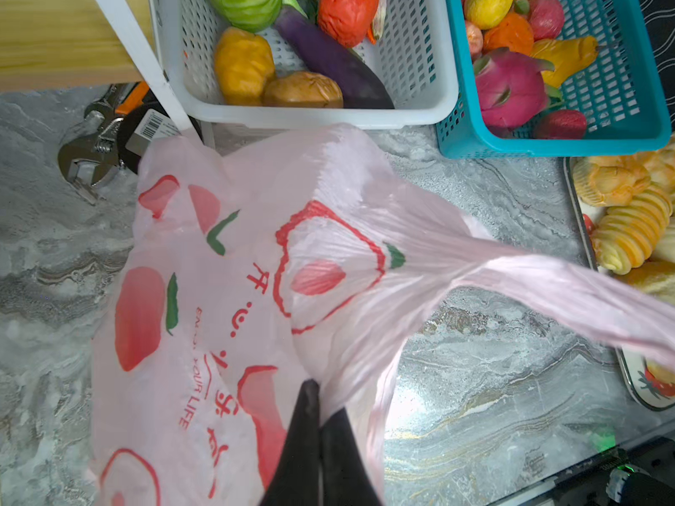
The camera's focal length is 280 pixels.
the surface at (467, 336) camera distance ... 36.6 cm.
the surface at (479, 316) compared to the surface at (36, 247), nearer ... The surface at (36, 247).
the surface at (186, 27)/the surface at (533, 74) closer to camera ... The surface at (186, 27).
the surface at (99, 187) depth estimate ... 27.9 cm.
